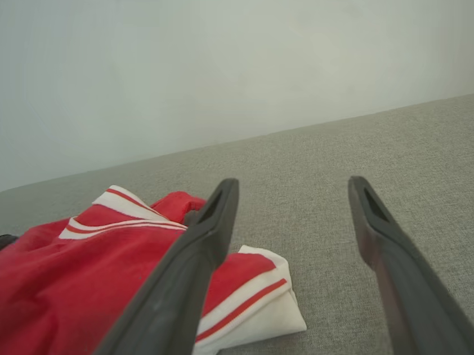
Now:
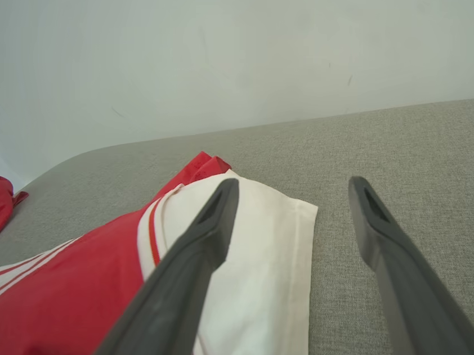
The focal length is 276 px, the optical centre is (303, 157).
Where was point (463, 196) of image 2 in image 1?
[321, 202]
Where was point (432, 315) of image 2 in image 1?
on the gripper
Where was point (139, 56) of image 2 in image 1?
[41, 91]
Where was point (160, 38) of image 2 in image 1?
[64, 72]
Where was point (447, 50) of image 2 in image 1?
[337, 75]
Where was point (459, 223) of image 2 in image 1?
[314, 224]
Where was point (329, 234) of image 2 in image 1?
hidden
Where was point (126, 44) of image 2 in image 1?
[27, 79]
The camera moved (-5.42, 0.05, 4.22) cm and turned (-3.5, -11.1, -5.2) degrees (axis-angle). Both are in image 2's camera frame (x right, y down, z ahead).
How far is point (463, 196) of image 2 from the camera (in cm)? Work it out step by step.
Match in image 1: (321, 202)
Lens distortion: small
Without the rotation = (321, 202) rotated by (3.5, 11.1, 5.2) degrees = (372, 190)
Shift in x = 372 - 463 = -91 px
Pixels from centre = 372 - 303 = 69 px
Depth = (focal length * move right - pixels from centre * move ahead) / shift = (276 * (-5.42) - 69 * 4.22) / (-91) = (-1495.92 - 291.18) / (-91) = -1787.1 / (-91) = 19.6 cm
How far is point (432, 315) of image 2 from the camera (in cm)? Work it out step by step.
Match in image 1: it moves with the camera, so can't triangulate
Depth ≈ 6.0 cm
